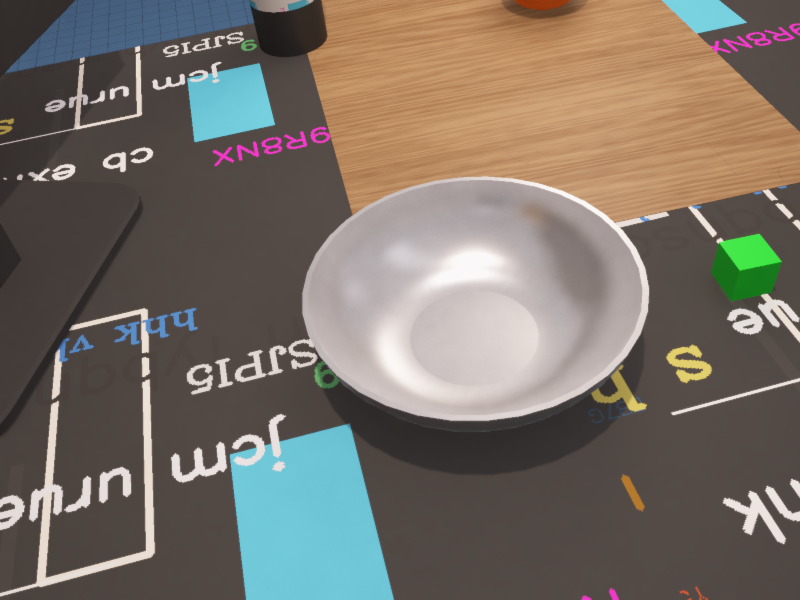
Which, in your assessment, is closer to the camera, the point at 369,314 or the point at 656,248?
the point at 369,314

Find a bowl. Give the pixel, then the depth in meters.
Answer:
[475,302], 0.451 meters

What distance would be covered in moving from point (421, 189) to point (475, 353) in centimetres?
10.4

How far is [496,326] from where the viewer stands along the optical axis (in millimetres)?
437

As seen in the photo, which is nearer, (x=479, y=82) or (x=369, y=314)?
(x=369, y=314)

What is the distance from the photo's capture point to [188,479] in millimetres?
392

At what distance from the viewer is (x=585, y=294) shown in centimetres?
43.3

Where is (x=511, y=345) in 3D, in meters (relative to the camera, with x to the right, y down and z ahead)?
(0.059, 0.024, 0.427)

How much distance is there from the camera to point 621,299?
0.411m

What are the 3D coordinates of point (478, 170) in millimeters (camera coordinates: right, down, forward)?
(53, -88, 544)

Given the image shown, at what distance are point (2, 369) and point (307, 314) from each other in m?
0.181

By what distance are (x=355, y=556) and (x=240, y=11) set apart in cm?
252.6

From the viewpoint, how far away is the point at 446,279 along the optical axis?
0.466 m

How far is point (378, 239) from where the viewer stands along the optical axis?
0.461 m

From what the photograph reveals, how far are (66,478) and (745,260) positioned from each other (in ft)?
1.211

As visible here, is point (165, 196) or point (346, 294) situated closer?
point (346, 294)

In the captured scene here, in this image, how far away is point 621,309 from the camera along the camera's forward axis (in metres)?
0.407

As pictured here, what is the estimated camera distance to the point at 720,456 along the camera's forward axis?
14.69 inches
